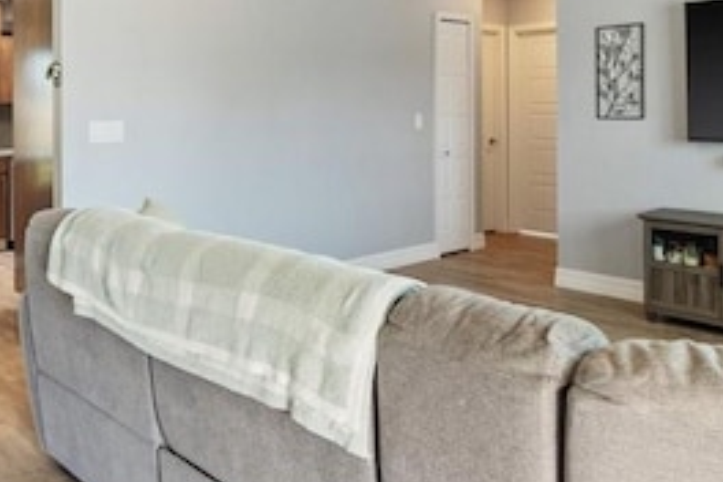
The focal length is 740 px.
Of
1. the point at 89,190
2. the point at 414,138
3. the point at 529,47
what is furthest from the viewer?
the point at 529,47

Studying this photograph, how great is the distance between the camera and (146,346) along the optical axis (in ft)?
6.27

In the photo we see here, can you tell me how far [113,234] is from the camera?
6.92 ft

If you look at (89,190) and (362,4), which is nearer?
(89,190)

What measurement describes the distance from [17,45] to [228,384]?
4.49 m

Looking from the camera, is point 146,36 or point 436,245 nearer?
point 146,36

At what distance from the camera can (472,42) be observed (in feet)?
21.9

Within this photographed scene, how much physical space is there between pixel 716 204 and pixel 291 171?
2.73m

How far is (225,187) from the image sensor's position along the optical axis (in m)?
4.89

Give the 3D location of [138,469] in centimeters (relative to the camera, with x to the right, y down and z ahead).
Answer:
(-64, 63, 213)

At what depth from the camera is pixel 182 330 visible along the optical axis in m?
1.80

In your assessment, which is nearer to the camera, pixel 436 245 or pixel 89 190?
pixel 89 190

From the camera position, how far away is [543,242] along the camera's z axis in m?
7.55

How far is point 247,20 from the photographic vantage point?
16.0 feet

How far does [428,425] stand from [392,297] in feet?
0.80

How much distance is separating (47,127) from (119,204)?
933 mm

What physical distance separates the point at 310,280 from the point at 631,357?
2.13 feet

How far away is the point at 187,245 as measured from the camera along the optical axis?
1897 mm

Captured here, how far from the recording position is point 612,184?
5.33 m

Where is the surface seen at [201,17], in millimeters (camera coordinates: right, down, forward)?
(-1057, -1458, 4565)

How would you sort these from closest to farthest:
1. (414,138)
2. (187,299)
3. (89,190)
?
1. (187,299)
2. (89,190)
3. (414,138)

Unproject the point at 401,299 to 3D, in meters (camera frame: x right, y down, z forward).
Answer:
(0.06, 0.10, 1.47)

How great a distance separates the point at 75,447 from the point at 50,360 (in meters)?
0.29
